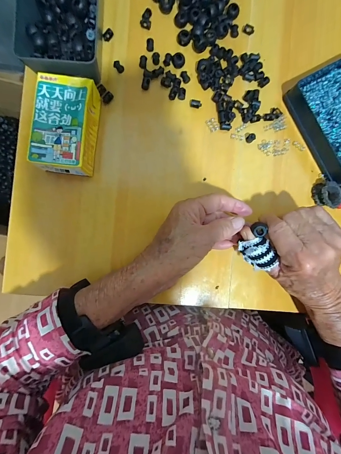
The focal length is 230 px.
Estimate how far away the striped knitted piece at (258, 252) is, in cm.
25.6
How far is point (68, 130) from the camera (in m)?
0.258
